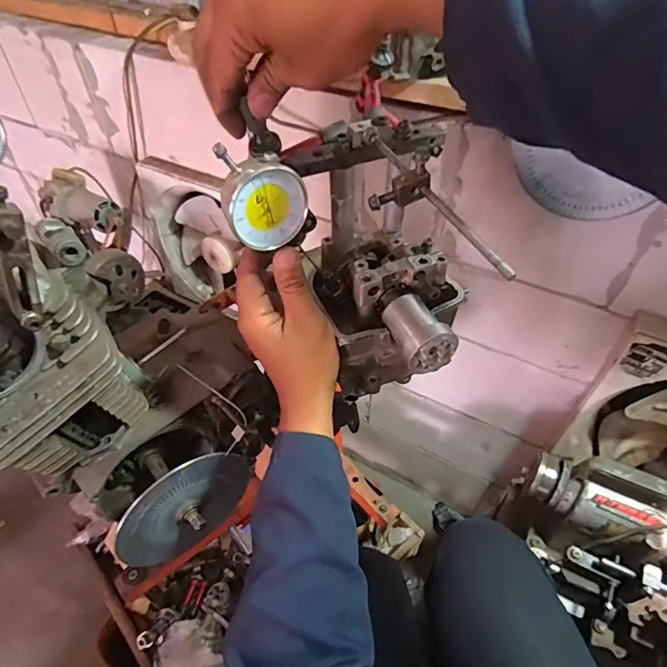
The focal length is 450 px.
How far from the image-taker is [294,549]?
0.33m

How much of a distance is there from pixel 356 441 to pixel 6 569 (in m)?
1.08

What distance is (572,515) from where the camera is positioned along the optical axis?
601 millimetres

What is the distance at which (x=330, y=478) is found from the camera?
1.171 ft

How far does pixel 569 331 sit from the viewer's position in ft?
2.33

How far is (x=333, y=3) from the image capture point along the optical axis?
23.8 centimetres

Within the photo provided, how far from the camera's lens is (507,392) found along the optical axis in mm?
865

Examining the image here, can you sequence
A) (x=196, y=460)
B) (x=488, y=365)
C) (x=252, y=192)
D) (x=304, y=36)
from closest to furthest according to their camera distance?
(x=304, y=36), (x=252, y=192), (x=196, y=460), (x=488, y=365)

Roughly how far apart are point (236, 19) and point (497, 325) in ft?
2.09

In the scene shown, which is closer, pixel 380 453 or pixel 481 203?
pixel 481 203

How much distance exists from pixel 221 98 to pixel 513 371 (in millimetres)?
690

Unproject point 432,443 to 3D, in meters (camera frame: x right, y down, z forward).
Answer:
(0.248, 0.284, 1.100)

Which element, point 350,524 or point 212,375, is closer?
point 350,524

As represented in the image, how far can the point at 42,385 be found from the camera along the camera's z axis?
0.36 meters

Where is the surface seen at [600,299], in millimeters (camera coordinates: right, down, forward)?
(387, -44, 659)

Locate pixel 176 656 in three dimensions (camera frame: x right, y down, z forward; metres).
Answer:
(-0.263, 0.542, 0.685)

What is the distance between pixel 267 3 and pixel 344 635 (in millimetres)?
401

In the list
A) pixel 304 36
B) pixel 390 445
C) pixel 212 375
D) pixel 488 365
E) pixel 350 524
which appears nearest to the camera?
pixel 304 36

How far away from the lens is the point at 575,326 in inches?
27.60

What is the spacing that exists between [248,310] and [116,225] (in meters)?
0.68

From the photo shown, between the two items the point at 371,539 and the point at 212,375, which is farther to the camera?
the point at 371,539

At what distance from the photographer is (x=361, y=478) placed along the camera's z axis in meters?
0.83

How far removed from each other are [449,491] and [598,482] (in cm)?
65.6
